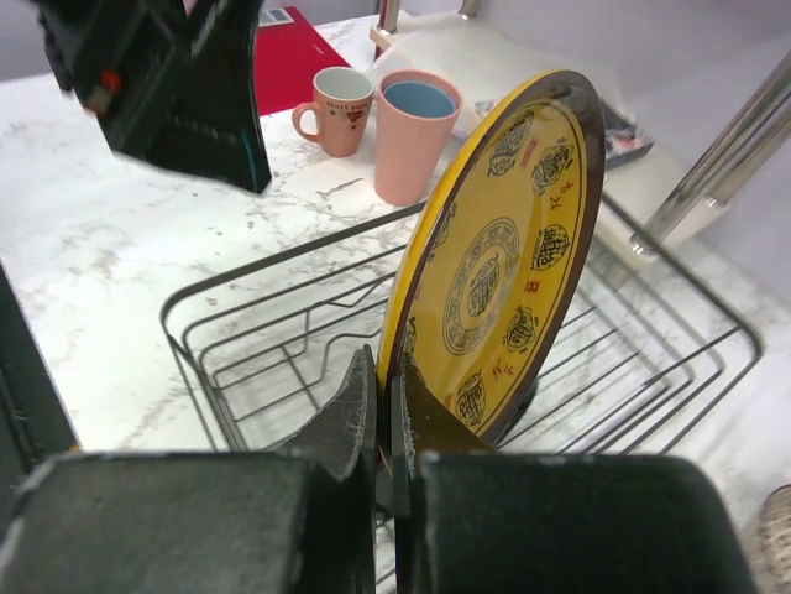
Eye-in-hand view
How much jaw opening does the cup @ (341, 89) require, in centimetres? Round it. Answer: About 7 cm
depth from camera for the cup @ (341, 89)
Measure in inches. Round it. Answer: About 22 in
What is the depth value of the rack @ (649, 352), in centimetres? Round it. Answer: About 51 cm
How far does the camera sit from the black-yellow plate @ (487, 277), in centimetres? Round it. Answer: About 19 cm
